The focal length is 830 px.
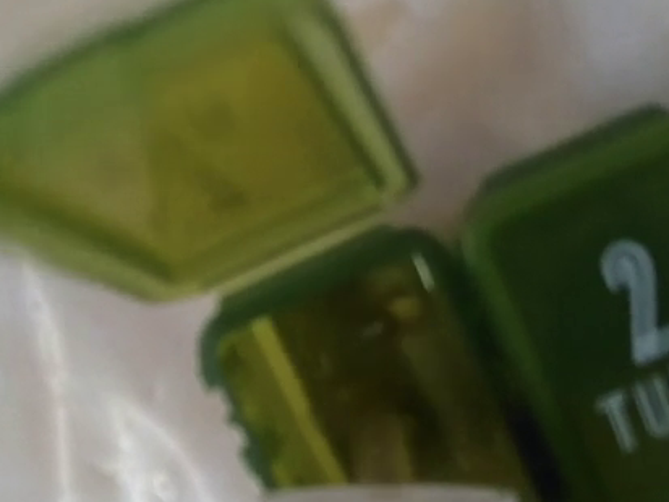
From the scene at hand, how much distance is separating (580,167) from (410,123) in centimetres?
3.0

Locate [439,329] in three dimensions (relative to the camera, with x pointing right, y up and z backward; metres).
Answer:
(0.010, -0.008, -0.080)

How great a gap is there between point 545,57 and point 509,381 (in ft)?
0.133

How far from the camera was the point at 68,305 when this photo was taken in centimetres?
10.8

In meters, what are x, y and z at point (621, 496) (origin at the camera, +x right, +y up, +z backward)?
(0.029, -0.025, -0.079)

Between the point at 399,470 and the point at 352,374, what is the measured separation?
0.011 m

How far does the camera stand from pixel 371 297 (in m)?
0.080

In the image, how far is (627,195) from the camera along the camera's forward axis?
7.4 centimetres

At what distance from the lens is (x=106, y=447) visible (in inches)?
4.33

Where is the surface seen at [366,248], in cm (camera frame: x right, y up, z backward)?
(0.3, 0.0, -8.0)

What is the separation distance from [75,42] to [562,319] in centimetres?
6.9

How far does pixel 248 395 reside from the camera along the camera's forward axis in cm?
8.3

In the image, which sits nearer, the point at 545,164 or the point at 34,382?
the point at 545,164

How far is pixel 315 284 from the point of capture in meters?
0.081

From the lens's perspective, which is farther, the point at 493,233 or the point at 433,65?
the point at 433,65

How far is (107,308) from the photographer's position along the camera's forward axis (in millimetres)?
107

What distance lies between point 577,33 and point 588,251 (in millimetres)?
34

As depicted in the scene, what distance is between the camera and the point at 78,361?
10.8 cm

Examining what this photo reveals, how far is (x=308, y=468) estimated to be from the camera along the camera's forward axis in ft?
0.275
